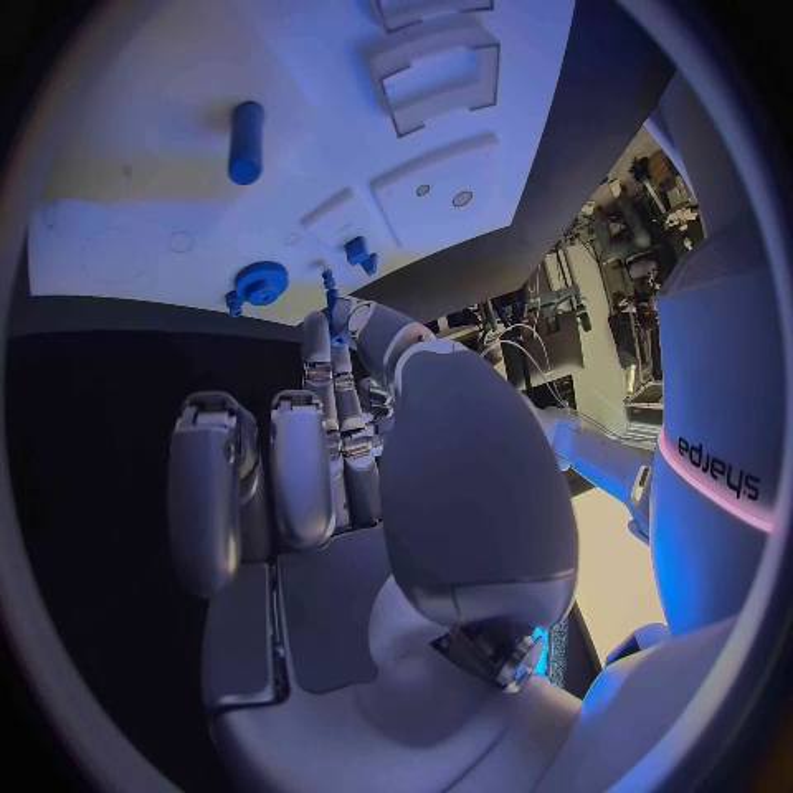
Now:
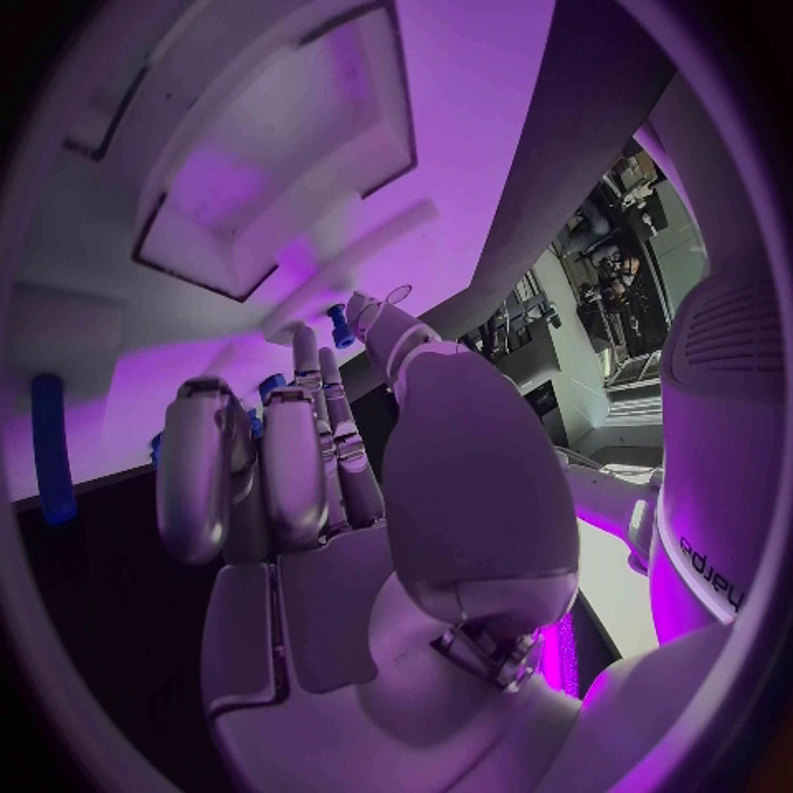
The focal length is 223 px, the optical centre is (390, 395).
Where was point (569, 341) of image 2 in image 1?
[596, 347]
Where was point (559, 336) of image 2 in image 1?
[587, 339]
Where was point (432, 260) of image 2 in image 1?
[487, 181]
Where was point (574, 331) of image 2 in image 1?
[603, 338]
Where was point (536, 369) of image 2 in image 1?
[559, 360]
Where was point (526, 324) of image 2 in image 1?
[556, 314]
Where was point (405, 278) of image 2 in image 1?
[468, 187]
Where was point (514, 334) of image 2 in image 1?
[543, 320]
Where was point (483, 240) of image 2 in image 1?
[524, 181]
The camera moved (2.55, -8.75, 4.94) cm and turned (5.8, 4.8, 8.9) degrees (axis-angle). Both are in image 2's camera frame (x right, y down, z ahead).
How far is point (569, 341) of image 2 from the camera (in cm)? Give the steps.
In image 1: (596, 347)
Lens distortion: too large to triangulate
Depth by eye ≈ 232.3 cm
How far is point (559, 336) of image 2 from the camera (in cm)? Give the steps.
In image 1: (587, 339)
Lens distortion: too large to triangulate
Depth by eye ≈ 232.7 cm
